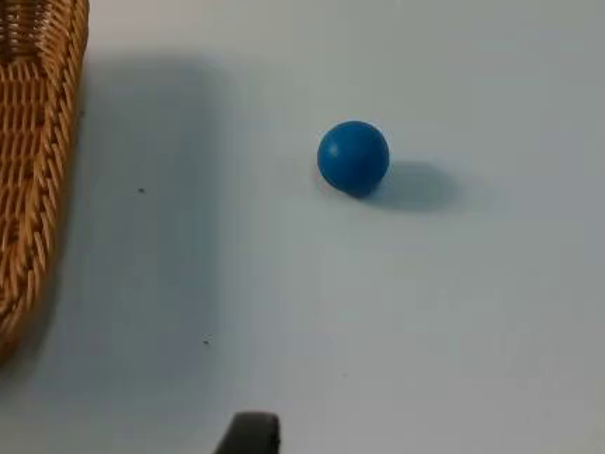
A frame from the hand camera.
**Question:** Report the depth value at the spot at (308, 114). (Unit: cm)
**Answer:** 58.1 cm

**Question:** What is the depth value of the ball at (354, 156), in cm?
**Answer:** 50.2 cm

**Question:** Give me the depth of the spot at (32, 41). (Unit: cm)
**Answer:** 58.5 cm

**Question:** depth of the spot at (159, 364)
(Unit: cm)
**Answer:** 44.7 cm

